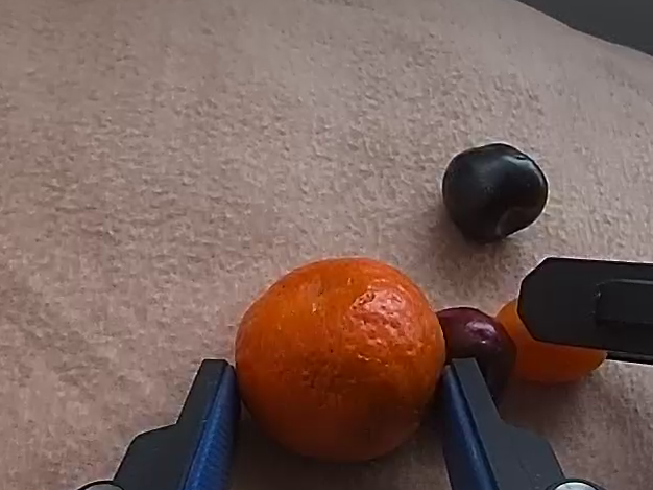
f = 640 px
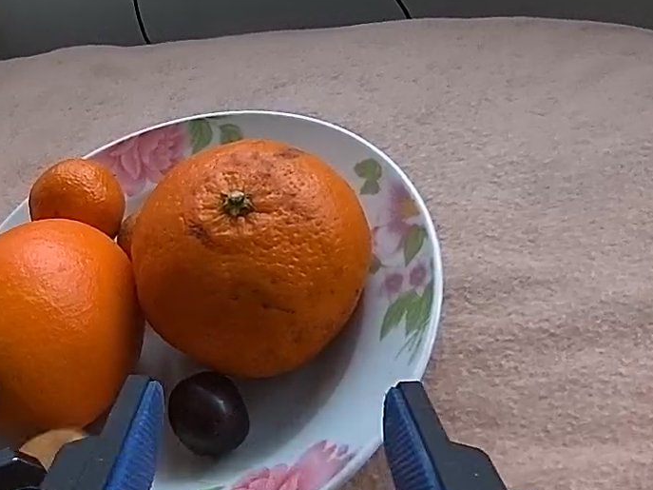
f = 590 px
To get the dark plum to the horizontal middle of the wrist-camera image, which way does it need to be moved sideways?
right
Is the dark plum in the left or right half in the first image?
right
